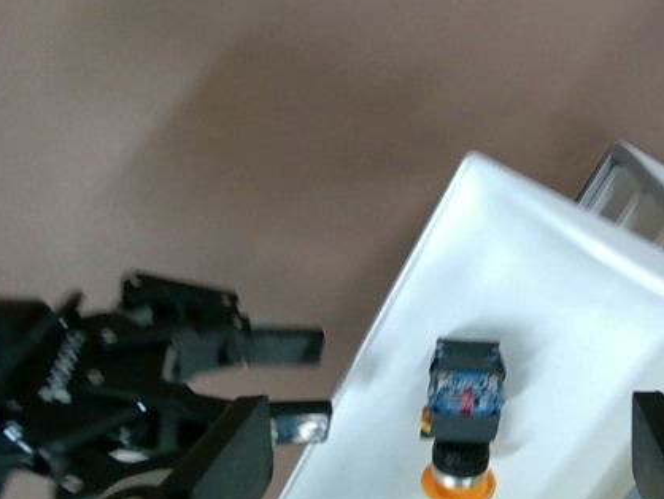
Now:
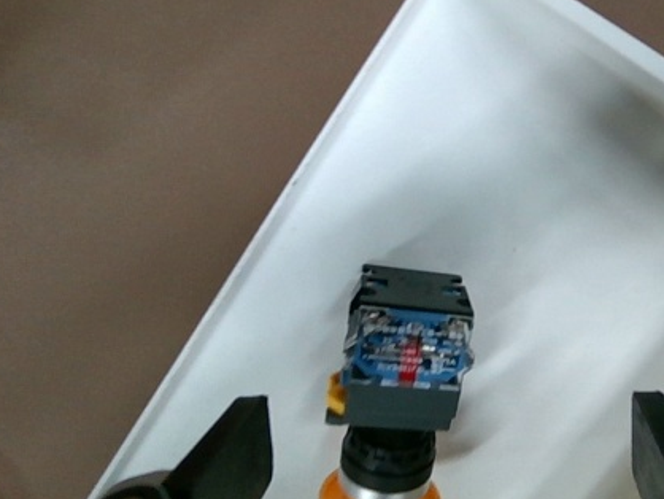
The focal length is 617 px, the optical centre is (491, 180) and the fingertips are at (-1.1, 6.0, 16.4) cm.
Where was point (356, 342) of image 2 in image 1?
[434, 392]
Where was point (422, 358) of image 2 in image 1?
[474, 399]
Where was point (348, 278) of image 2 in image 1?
[428, 347]
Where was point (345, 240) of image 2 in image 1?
[425, 325]
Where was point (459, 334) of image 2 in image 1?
[495, 384]
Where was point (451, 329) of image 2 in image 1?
[490, 382]
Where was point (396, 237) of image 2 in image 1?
[457, 321]
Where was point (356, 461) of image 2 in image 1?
[441, 460]
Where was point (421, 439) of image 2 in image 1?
[478, 446]
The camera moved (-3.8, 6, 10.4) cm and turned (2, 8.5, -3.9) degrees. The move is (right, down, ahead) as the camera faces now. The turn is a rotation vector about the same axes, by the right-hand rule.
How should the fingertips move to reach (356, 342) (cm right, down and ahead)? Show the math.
Match in image 1: (434, 392)
Lens distortion: small
With the camera's turn undone = (434, 392) rotated by (-2, -8.5, 3.9) degrees = (323, 415)
Shift in y = 415 - 342 = 73 px
Pixels from centre = 415 - 180 = 235 px
Depth = (focal length × move down - pixels from centre × move ahead) / shift = (617 × 6 - 235 × 10.4) / 73 = (3702 - 2444) / 73 = 1258 / 73 = 17.2 cm
Right of the camera = (x - centre x) × depth / focal length = (356 - 491) × 17.2 / 617 = -3.8 cm
Down from the camera = (y - centre y) × depth / focal length = (342 - 180) × 17.2 / 617 = 4.5 cm
From the fingertips = (right, down, depth) - fingertips = (-3.8, 4.5, 17.2) - (-1.1, 6.0, 16.4) = (-2.7, -1.5, 0.8) cm
Between the fingers? maybe
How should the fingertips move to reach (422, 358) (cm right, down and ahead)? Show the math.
Match in image 1: (474, 399)
Lens distortion: small
With the camera's turn undone = (474, 399) rotated by (-2, -8.5, 3.9) degrees = (364, 423)
Shift in y = 423 - 358 = 65 px
Pixels from centre = 423 - 180 = 243 px
Depth = (focal length × move down - pixels from centre × move ahead) / shift = (617 × 6 - 243 × 10.4) / 65 = (3702 - 2527.2) / 65 = 1174.8 / 65 = 18.1 cm
Right of the camera = (x - centre x) × depth / focal length = (422 - 491) × 18.1 / 617 = -2.0 cm
Down from the camera = (y - centre y) × depth / focal length = (358 - 180) × 18.1 / 617 = 5.2 cm
From the fingertips = (right, down, depth) - fingertips = (-2.0, 5.2, 18.1) - (-1.1, 6.0, 16.4) = (-0.9, -0.8, 1.7) cm
Between the fingers? no
